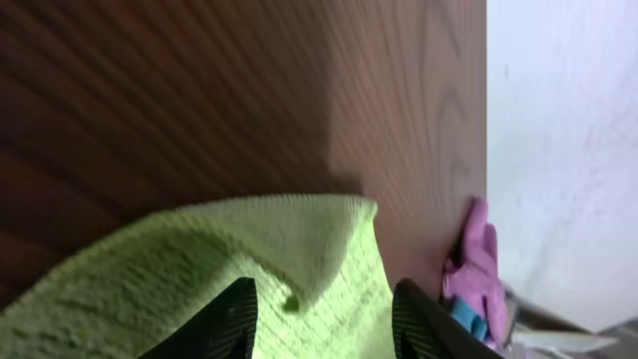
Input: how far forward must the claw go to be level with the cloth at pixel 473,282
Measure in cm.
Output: About 24.4 cm along the axis.
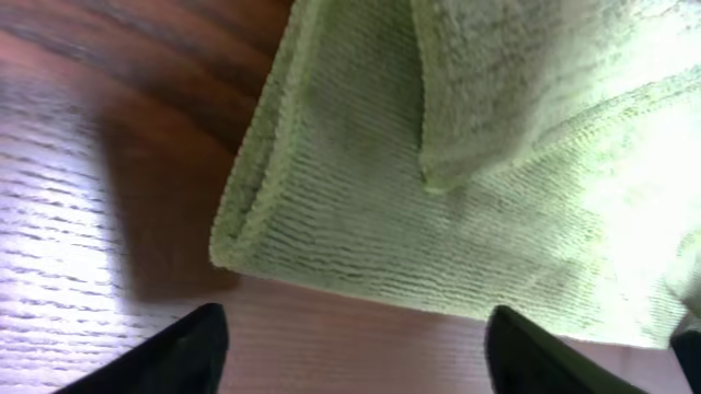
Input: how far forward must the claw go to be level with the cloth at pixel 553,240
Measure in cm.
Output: About 5.6 cm along the axis.
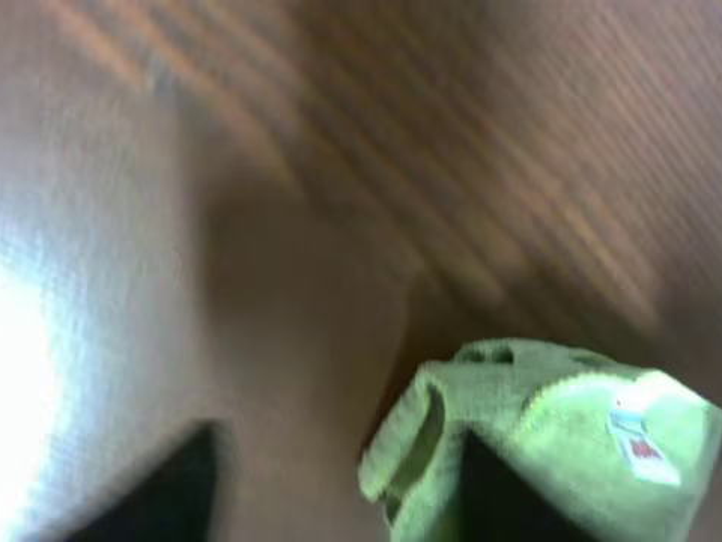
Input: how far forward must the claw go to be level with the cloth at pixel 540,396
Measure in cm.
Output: About 5.0 cm along the axis.
